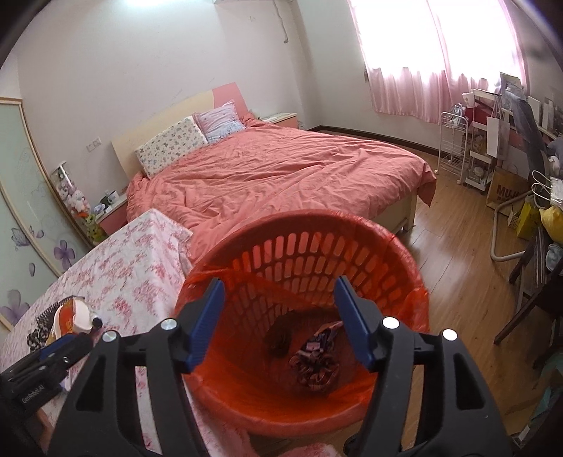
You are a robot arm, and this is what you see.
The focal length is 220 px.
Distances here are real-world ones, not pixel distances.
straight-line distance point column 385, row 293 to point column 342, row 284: 18.9 centimeters.
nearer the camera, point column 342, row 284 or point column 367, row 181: Point column 342, row 284.
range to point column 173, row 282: 30.5 centimeters.
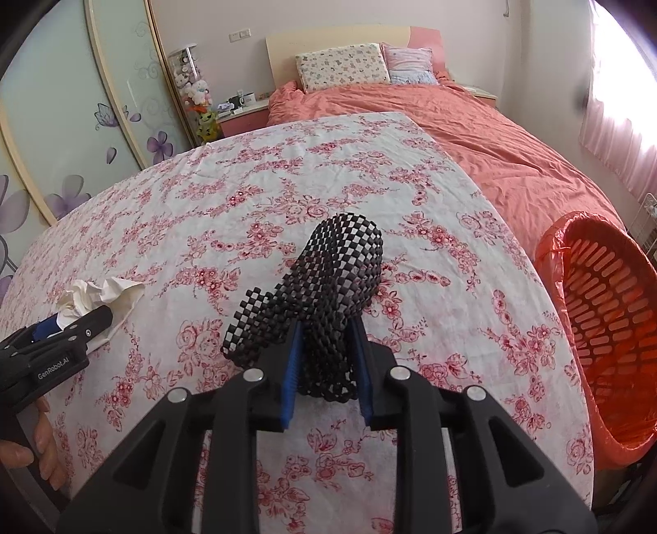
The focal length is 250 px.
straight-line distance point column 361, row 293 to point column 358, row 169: 15.2 centimeters.
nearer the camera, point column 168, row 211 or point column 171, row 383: Point column 171, row 383.
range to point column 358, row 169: 22.9 centimeters.
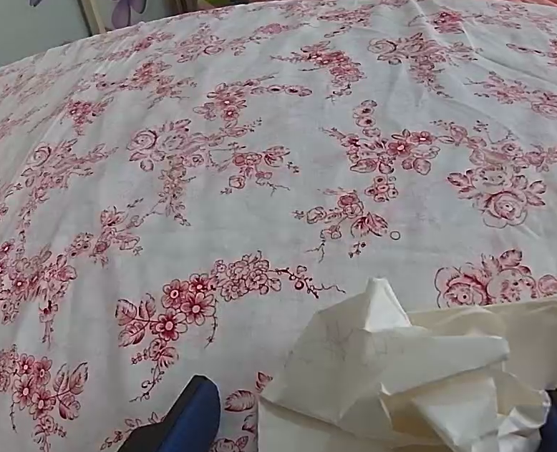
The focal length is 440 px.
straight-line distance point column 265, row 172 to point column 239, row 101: 6.4 centimeters.
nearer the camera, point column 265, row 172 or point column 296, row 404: Point column 296, row 404.
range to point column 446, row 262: 13.9 centimeters.
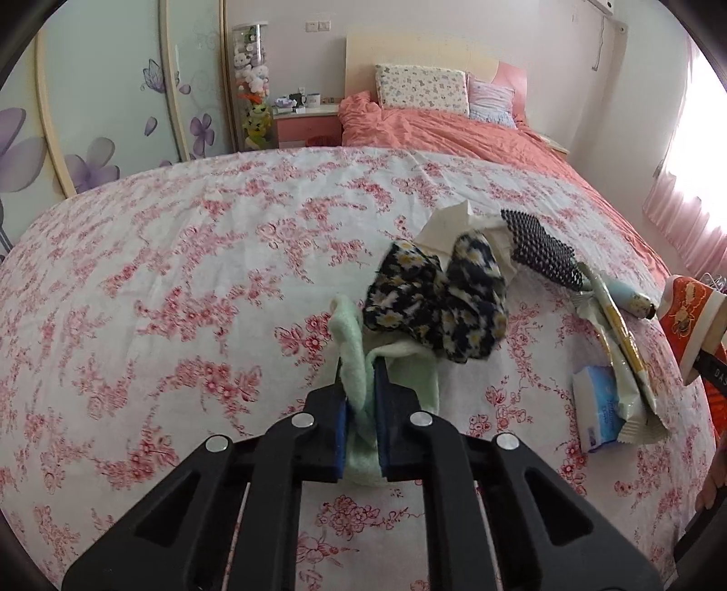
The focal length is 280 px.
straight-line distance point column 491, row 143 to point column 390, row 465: 170.3 centimeters.
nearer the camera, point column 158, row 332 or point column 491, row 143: Point column 158, row 332.
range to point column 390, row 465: 6.4 centimeters.
